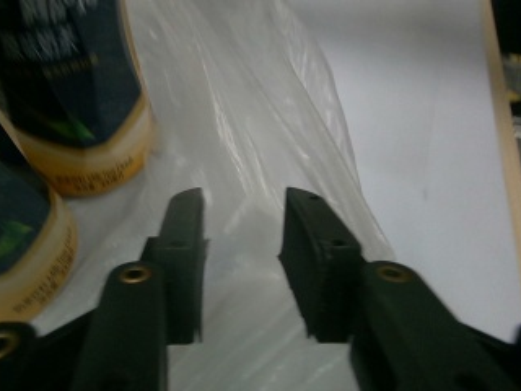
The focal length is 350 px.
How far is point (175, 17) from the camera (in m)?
0.222
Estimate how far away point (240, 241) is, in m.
0.146
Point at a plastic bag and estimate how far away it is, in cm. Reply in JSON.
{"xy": [254, 139], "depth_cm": 17.3}
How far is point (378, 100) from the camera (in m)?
0.192
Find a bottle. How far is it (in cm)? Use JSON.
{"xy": [57, 46], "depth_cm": 9.6}
